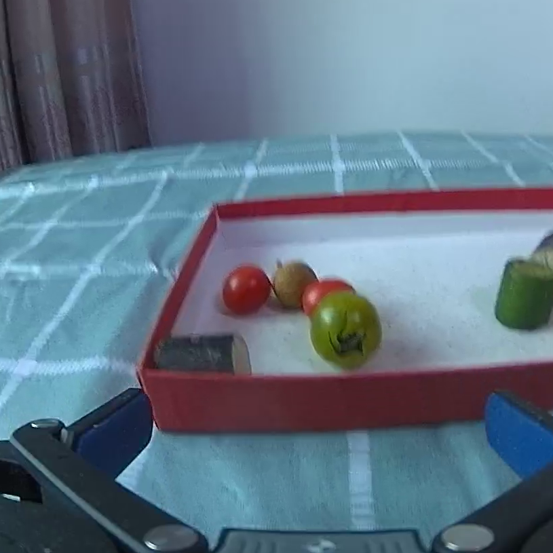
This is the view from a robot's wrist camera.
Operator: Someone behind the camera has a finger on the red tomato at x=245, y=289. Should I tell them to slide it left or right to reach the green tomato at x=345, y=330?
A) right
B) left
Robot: A
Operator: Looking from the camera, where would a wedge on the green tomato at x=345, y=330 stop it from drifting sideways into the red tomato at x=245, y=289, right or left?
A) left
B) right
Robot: A
